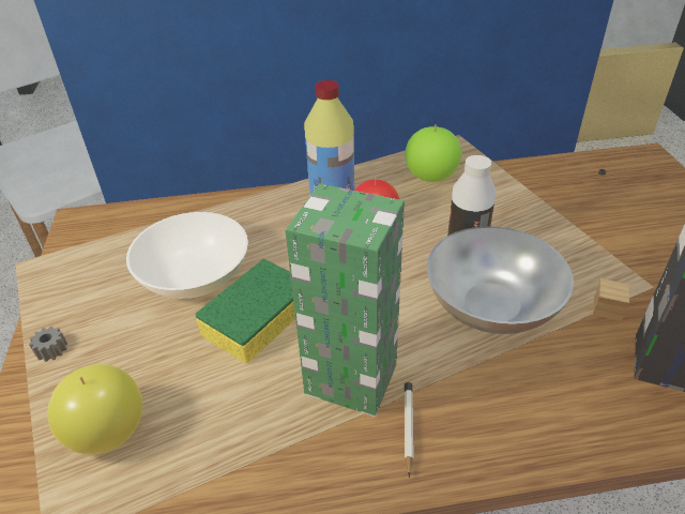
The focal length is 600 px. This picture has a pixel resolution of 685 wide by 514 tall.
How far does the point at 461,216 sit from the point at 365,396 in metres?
0.27

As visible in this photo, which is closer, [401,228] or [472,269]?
[401,228]

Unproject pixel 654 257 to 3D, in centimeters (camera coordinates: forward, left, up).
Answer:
(76.3, -39.8, -0.1)

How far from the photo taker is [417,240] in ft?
2.62

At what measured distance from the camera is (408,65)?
42.63 inches

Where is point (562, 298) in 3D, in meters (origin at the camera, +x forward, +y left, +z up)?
(0.659, -0.242, -0.045)

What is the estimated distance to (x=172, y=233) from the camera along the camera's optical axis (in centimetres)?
78.1

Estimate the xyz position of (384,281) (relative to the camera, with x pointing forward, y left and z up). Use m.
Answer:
(0.498, -0.035, -0.020)

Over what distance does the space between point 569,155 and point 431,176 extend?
0.813ft

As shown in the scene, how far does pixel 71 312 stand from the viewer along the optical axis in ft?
2.35

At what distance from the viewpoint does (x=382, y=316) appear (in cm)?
52.1

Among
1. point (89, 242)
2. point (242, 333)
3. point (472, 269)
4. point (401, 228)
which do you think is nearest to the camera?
point (401, 228)

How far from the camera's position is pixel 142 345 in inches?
26.58

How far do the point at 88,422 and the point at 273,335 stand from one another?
0.698 ft

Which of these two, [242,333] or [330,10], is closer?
[242,333]

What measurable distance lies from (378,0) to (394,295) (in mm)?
647

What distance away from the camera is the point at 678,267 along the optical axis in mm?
549

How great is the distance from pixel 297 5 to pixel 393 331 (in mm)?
643

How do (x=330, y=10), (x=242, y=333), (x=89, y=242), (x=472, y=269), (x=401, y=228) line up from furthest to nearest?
(x=330, y=10)
(x=89, y=242)
(x=472, y=269)
(x=242, y=333)
(x=401, y=228)

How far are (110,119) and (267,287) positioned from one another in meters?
0.57

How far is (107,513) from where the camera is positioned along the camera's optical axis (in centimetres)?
52.9

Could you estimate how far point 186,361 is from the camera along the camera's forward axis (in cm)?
65.6
